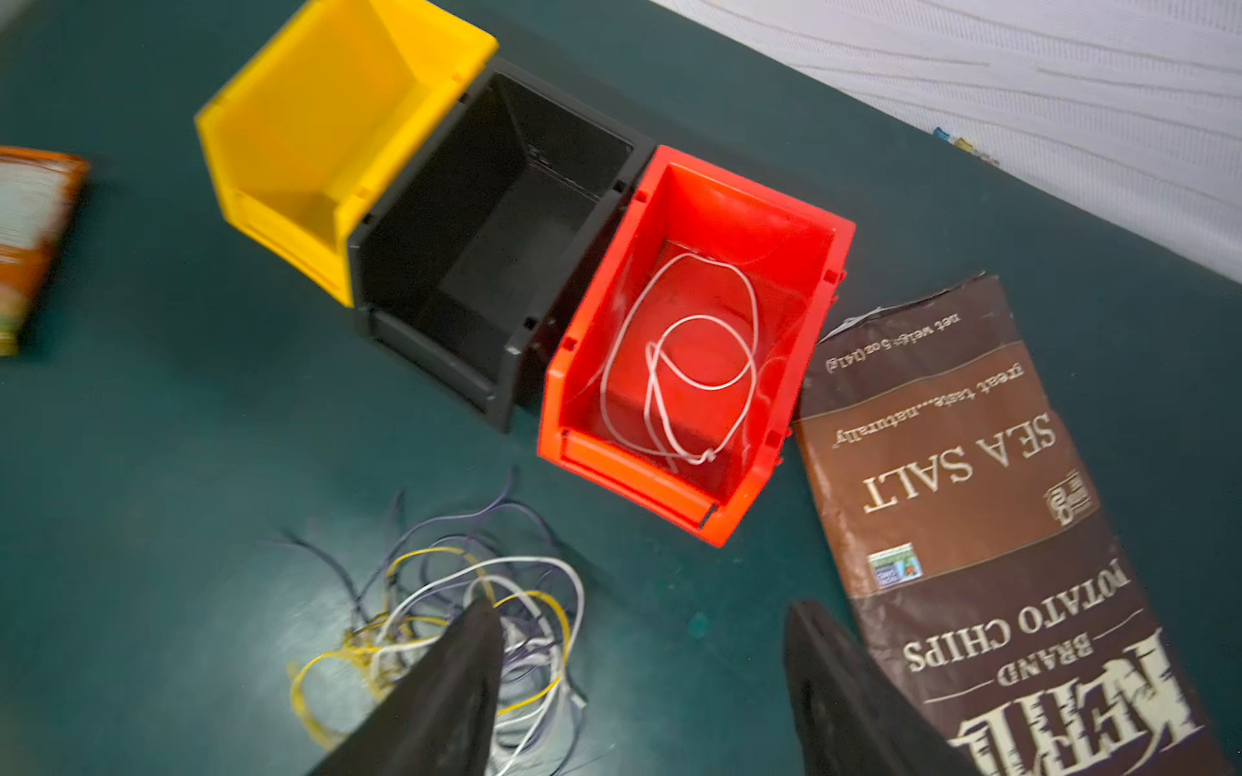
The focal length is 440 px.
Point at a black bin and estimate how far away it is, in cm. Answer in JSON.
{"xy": [476, 249], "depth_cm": 32.6}
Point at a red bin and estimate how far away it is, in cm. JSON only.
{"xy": [705, 219], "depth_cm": 28.5}
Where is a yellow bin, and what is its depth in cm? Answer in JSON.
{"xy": [325, 114], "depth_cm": 30.4}
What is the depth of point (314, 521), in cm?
28.8
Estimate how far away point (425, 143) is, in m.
0.26
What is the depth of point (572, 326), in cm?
23.0
